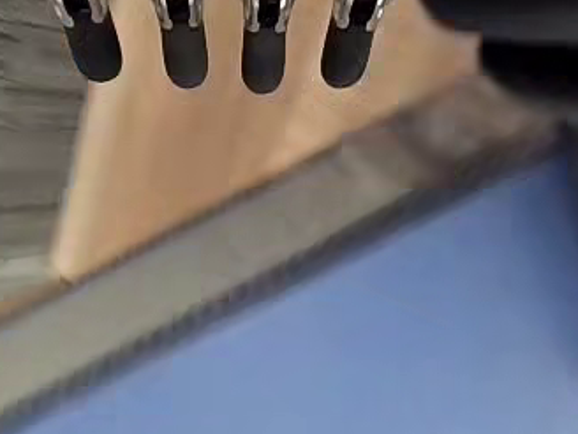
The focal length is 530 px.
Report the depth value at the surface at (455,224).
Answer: 217 millimeters
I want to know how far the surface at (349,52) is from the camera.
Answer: 140 millimeters
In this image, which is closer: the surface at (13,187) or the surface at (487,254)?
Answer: the surface at (487,254)
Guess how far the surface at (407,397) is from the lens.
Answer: 201 millimeters
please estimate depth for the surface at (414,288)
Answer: 213 millimeters
